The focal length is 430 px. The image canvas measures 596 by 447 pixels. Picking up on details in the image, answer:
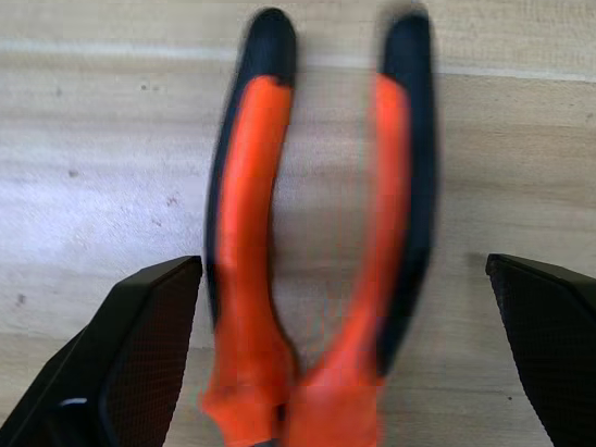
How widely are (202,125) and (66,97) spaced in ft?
0.128

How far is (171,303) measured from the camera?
0.270 ft

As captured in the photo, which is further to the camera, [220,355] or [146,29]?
[146,29]

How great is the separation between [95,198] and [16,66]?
4.4 centimetres

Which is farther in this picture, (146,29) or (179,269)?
(146,29)

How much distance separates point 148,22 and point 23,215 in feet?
0.207

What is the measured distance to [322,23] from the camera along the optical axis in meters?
0.116

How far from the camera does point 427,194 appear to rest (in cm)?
9.5

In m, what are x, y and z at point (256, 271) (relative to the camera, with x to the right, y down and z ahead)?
(-0.010, 0.011, 0.099)

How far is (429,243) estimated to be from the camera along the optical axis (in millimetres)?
95

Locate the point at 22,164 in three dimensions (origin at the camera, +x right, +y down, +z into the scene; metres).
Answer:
(-0.075, -0.016, 0.116)

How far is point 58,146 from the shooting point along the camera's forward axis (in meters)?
0.116

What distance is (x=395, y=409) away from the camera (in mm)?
108

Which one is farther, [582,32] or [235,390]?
[582,32]

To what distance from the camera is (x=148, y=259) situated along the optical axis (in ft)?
0.371

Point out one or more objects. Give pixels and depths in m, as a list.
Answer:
- pliers (247,262): 0.097 m

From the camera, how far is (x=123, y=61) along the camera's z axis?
11.8 centimetres

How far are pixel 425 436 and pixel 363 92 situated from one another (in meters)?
0.091
